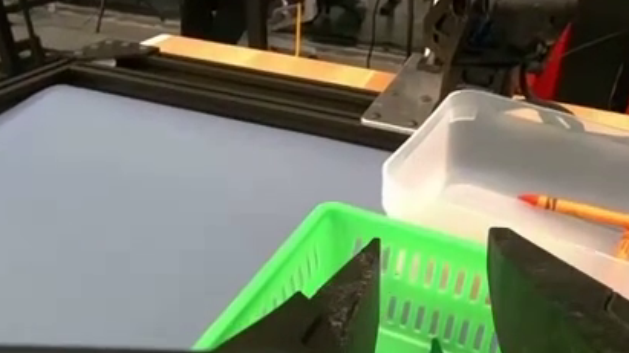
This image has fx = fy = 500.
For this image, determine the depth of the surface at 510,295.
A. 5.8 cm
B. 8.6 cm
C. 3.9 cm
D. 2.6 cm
B
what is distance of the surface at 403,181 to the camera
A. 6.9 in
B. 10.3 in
B
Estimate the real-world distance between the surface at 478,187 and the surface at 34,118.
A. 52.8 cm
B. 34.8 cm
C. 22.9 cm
B
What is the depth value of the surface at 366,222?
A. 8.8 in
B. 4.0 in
A
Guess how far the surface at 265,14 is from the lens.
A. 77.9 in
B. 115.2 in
A
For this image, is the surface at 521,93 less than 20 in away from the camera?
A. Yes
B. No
A
